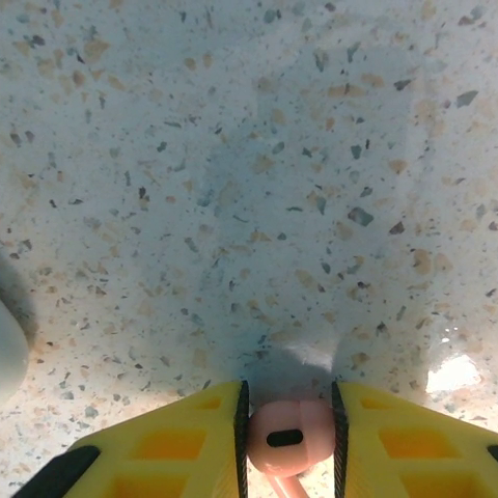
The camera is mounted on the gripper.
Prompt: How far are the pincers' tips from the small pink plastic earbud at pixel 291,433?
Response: 10 millimeters

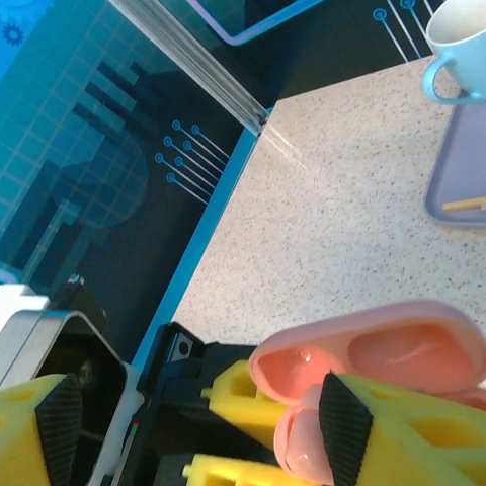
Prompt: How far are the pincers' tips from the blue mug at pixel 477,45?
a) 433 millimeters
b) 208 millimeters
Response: a)

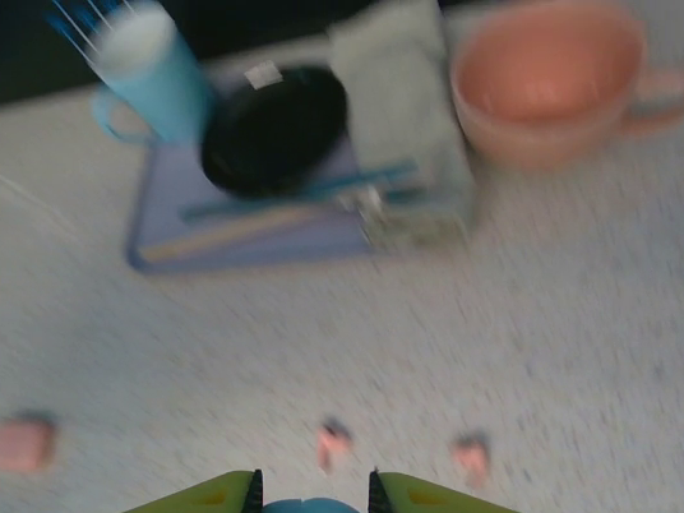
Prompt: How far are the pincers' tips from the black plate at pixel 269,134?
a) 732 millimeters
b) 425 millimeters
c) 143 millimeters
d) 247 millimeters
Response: b)

